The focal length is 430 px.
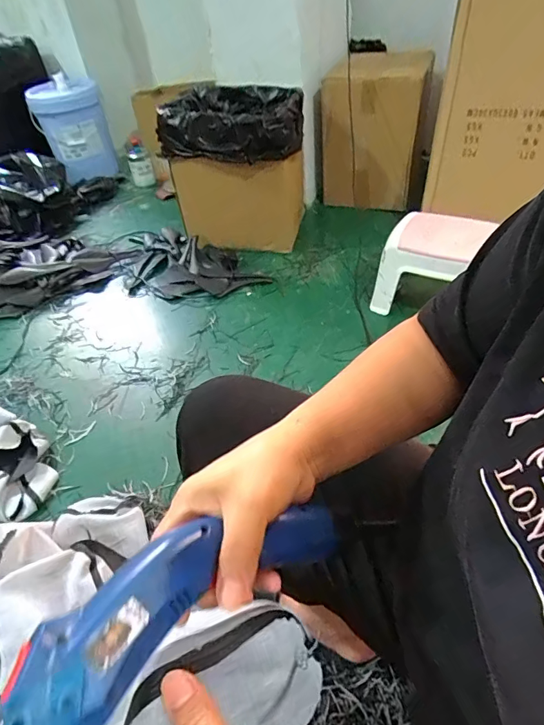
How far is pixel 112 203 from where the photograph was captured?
1819mm

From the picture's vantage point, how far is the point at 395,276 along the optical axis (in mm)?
1098

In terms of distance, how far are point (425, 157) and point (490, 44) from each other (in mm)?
403

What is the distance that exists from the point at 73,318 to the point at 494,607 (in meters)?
1.29

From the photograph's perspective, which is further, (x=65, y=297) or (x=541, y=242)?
(x=65, y=297)

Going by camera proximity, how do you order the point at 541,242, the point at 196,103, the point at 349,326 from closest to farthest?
the point at 541,242
the point at 349,326
the point at 196,103

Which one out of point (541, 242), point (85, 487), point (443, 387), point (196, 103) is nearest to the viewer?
point (541, 242)

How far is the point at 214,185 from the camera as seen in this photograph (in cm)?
126.2

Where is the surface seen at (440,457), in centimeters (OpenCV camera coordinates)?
(12.9, 7.3, 33.3)

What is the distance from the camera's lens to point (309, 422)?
12.09 inches

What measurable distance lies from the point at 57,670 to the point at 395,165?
1.61m

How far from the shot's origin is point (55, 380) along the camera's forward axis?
1098 millimetres

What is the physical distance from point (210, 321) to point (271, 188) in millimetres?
474

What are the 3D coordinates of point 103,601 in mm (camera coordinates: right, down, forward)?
(-85, 121, 220)

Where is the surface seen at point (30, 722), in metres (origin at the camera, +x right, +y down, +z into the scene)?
(-0.103, 0.153, 0.185)

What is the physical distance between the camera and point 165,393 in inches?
40.95

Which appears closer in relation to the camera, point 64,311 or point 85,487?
point 85,487

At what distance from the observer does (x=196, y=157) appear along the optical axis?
1261 mm

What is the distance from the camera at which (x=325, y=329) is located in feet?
3.85

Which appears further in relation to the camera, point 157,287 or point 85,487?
point 157,287

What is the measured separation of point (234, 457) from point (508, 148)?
4.367 ft

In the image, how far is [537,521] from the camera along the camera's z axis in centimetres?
21.8

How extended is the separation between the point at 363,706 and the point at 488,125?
1.38 m
